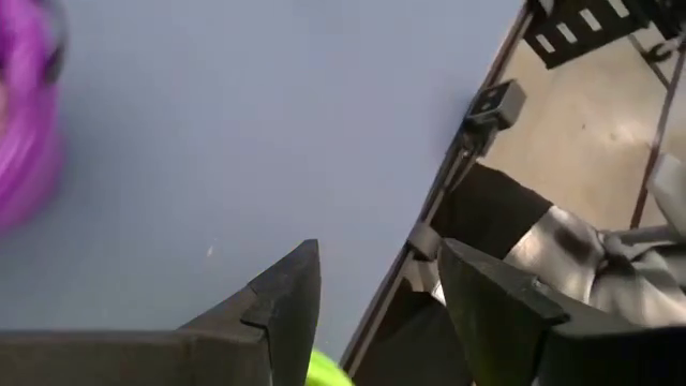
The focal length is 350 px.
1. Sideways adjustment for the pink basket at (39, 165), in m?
Left 0.161 m.
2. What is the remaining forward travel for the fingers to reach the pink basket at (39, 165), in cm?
Approximately 6.7 cm.
